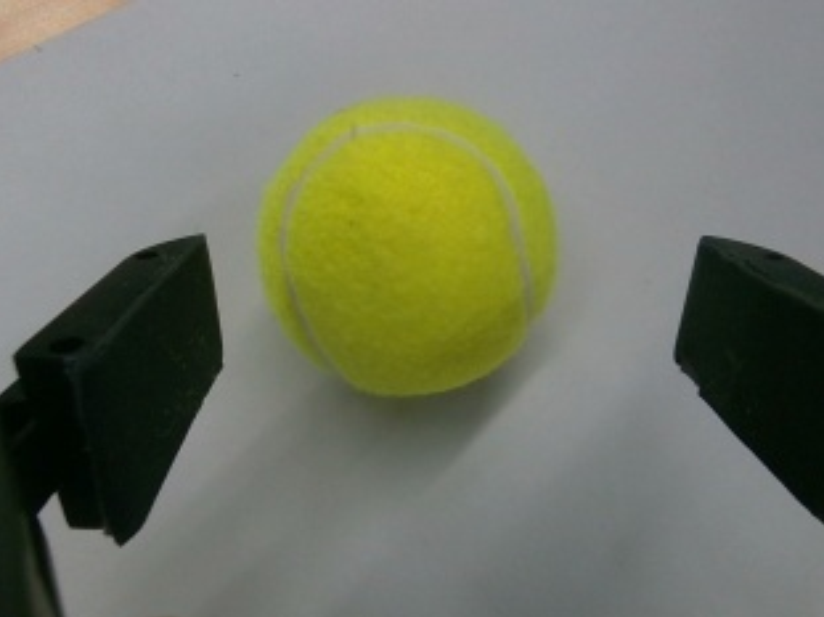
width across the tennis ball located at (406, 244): 6.2 cm
